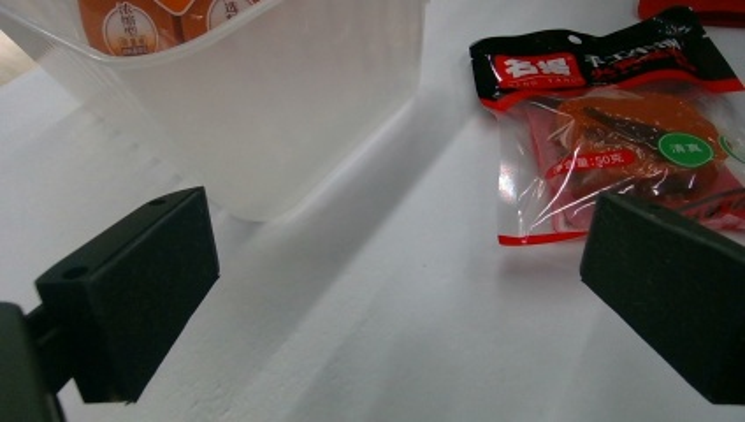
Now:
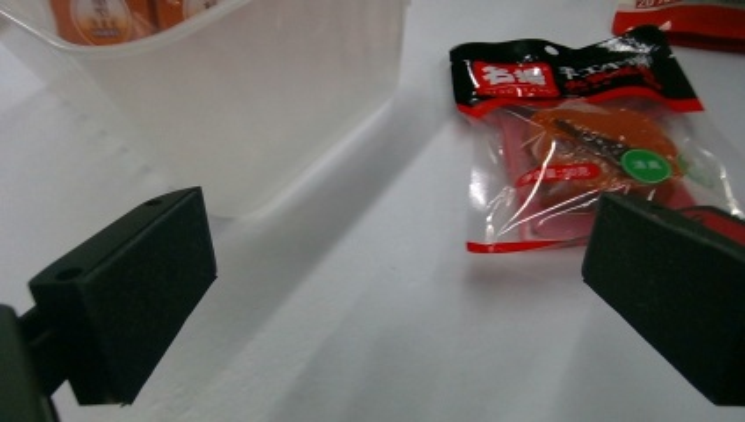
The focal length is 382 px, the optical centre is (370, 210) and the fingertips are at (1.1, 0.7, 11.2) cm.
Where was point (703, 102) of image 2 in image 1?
[742, 81]
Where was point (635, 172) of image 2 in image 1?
[674, 156]
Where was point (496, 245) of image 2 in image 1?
[529, 237]
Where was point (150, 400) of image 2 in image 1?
[191, 400]
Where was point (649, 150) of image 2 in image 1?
[687, 133]
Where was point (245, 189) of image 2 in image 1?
[272, 192]
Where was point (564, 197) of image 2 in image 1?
[598, 186]
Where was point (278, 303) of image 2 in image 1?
[310, 303]
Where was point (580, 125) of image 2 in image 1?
[611, 112]
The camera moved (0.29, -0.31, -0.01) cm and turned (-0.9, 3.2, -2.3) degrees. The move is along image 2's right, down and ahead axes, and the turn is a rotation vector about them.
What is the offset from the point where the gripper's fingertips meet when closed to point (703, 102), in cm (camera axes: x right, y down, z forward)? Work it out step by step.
Match in image 1: (742, 81)
Lens distortion: small
Without the rotation = (742, 81) rotated by (0.9, -3.2, 2.3) degrees = (709, 95)
Parallax in y = 95 - 102 = -7 px, too small to triangulate
Depth by eye ≈ 20.3 cm
Right of the camera ≈ 17.9 cm
Down from the camera ≈ -5.8 cm
From the fingertips = (right, down, depth) - fingertips = (17.9, -5.8, 20.3) - (1.1, 0.7, 11.2) = (16.8, -6.5, 9.1) cm
Between the fingers? no
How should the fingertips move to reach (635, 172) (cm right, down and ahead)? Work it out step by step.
Match in image 1: (674, 156)
Lens distortion: small
Without the rotation = (674, 156) rotated by (0.9, -3.2, 2.3) degrees = (643, 164)
Parallax in x = 643 - 635 = 8 px, too small to triangulate
Depth by eye ≈ 14.5 cm
Right of the camera ≈ 10.2 cm
Down from the camera ≈ -1.5 cm
From the fingertips = (right, down, depth) - fingertips = (10.2, -1.5, 14.5) - (1.1, 0.7, 11.2) = (9.1, -2.2, 3.3) cm
Between the fingers? no
